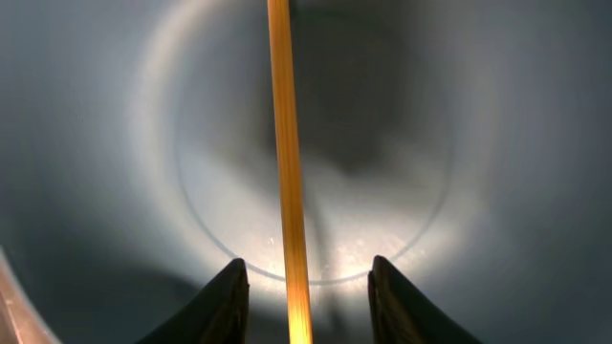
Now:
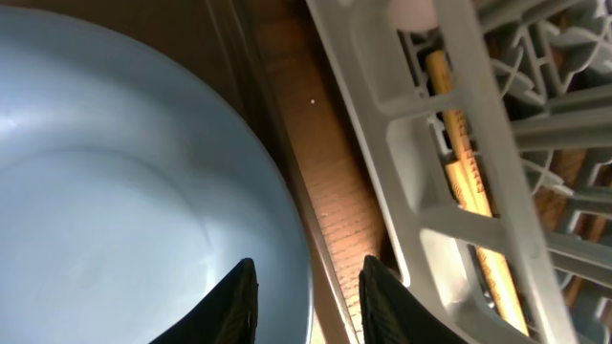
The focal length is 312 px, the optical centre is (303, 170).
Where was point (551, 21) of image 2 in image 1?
out of view
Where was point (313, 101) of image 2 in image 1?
out of view
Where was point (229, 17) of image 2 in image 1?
out of view
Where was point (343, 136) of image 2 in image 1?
out of view
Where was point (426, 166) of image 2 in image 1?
out of view
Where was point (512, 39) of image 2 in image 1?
out of view
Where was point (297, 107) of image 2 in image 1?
out of view
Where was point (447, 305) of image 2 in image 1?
out of view
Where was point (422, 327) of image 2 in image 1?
on the gripper
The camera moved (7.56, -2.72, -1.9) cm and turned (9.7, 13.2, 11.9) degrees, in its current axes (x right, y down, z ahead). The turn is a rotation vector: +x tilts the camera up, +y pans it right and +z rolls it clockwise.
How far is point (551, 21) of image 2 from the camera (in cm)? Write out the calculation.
Same point in image 1: out of view, so can't triangulate
Depth ≈ 16.7 cm
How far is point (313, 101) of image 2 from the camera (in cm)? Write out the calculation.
Same point in image 1: out of view, so can't triangulate
Depth ≈ 16.2 cm
